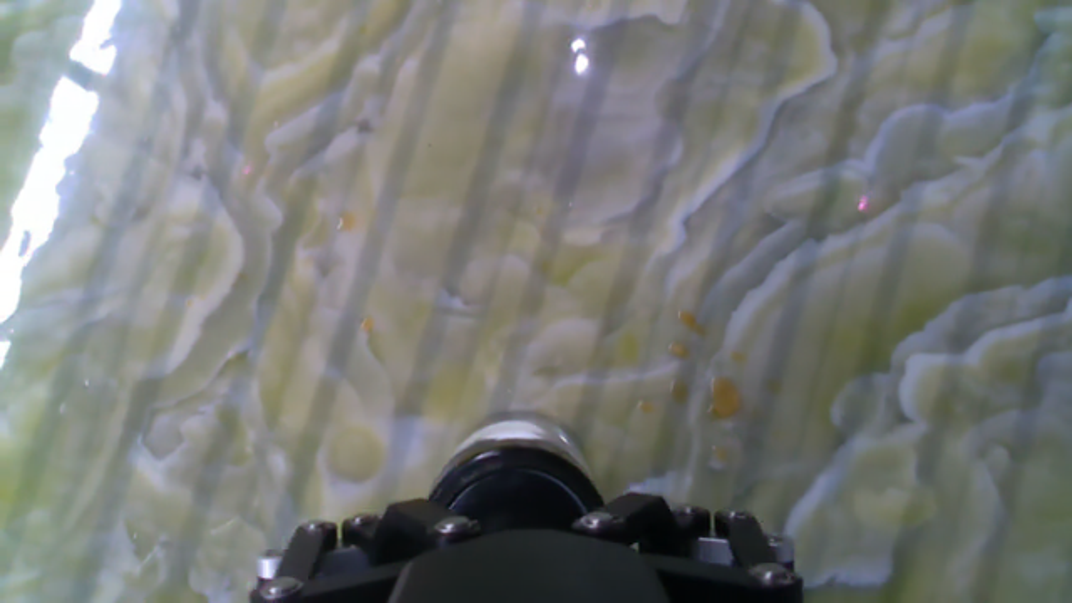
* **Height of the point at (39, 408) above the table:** 0.0 cm.
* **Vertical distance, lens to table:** 35.4 cm.
